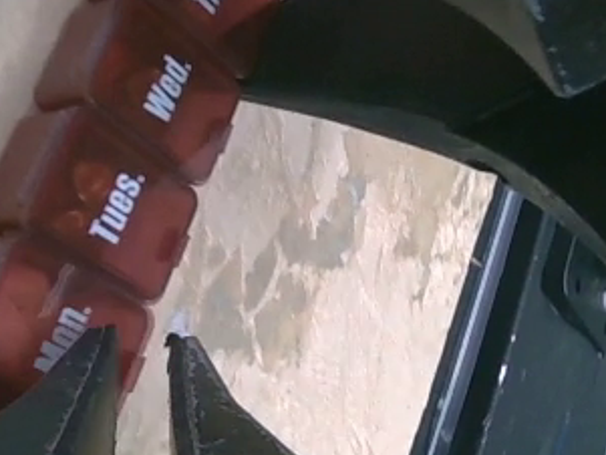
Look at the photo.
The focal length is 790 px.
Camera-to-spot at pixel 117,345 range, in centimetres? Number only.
15.3
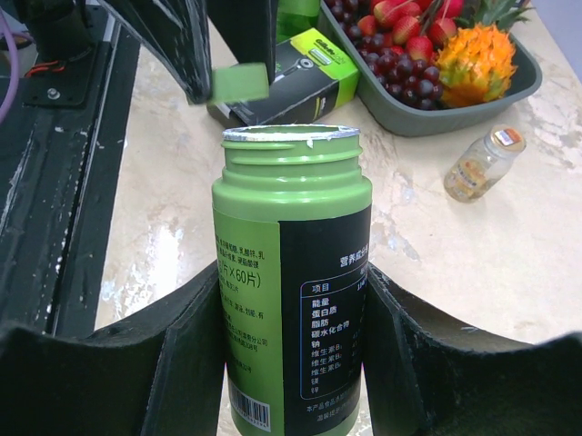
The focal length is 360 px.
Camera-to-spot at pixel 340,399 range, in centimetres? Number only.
11.3
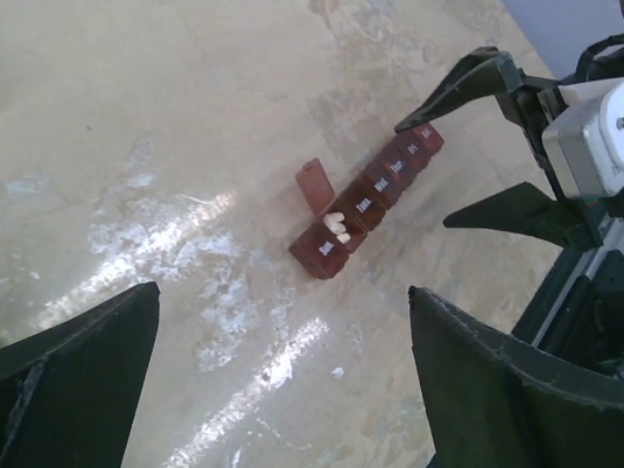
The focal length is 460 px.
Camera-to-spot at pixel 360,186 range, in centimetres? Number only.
37.9
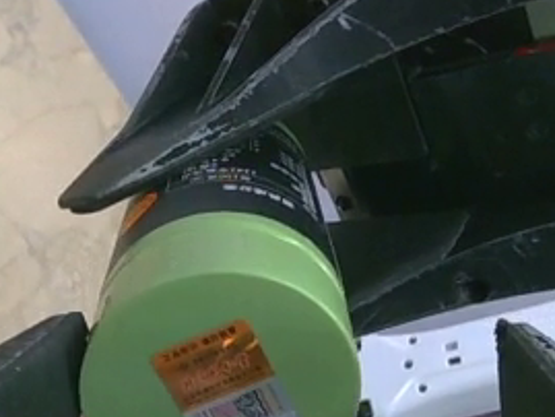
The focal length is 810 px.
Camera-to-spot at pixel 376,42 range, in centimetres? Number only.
18.2
